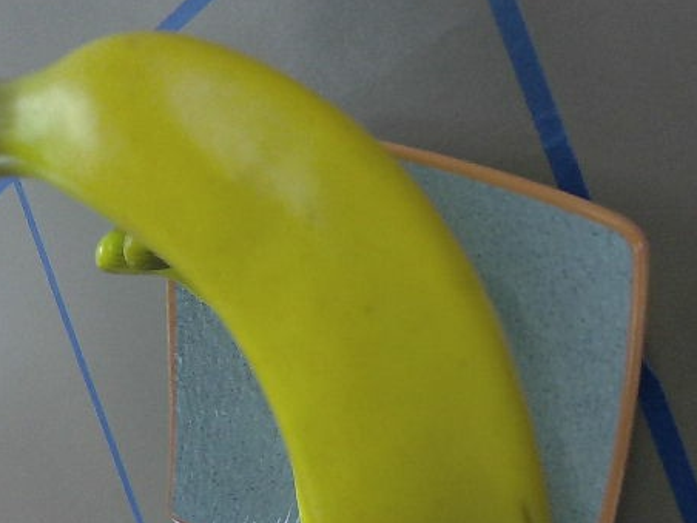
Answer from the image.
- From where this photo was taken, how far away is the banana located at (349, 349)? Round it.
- 0.10m
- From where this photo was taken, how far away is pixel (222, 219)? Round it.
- 0.11m
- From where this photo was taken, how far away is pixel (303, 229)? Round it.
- 0.11m
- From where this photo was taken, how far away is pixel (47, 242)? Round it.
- 0.53m
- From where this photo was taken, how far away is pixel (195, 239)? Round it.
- 0.11m
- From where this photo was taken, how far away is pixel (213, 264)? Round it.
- 0.11m
